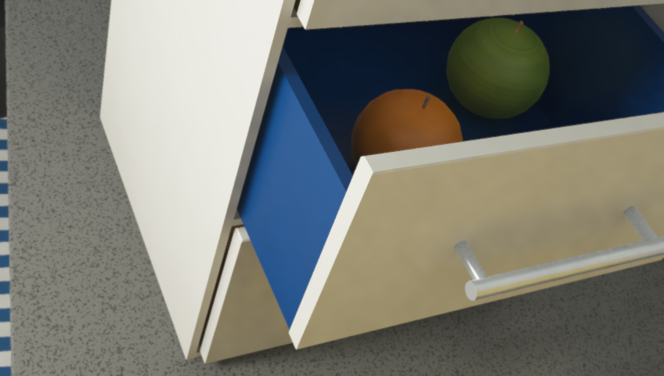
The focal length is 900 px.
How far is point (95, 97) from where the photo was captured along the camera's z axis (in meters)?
0.87

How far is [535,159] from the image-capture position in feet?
1.55

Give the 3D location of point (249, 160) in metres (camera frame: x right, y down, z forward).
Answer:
(-0.050, -0.016, 0.548)

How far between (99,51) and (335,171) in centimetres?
53.2

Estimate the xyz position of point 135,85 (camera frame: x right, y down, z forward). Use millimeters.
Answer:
(-158, -82, 729)

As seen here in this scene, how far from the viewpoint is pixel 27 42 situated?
0.90 meters

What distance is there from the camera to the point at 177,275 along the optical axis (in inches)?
27.60

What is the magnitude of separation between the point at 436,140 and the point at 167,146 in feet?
0.68

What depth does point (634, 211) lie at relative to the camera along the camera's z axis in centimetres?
56.8

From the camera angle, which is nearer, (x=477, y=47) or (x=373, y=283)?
(x=373, y=283)

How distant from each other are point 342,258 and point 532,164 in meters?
0.11

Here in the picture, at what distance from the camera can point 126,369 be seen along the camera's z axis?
2.279 feet

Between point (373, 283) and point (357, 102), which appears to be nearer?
point (373, 283)

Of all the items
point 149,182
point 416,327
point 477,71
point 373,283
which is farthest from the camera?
point 416,327

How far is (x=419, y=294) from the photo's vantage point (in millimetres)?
546

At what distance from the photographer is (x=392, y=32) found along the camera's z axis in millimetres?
765

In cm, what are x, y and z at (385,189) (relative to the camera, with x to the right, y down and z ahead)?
(2.6, 0.1, 43.8)

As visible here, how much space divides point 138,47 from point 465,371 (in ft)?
1.25

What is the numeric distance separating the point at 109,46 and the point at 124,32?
2.31 inches

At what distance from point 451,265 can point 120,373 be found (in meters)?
0.30

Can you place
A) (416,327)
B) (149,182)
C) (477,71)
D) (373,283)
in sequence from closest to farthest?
(373,283), (477,71), (149,182), (416,327)

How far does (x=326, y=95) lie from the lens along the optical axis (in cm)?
69.0

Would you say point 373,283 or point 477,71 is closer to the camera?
point 373,283
